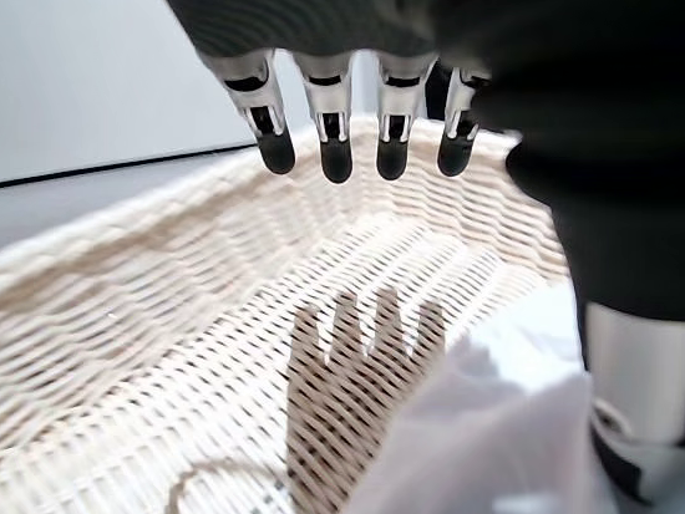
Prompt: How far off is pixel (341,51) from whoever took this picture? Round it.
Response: 8 centimetres.

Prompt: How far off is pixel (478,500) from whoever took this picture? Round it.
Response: 12 centimetres.

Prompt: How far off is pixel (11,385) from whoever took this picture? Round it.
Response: 16 centimetres.

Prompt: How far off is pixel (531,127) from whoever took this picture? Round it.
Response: 5 centimetres.

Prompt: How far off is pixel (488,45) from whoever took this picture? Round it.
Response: 5 centimetres.

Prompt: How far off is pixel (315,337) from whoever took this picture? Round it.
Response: 21 centimetres.

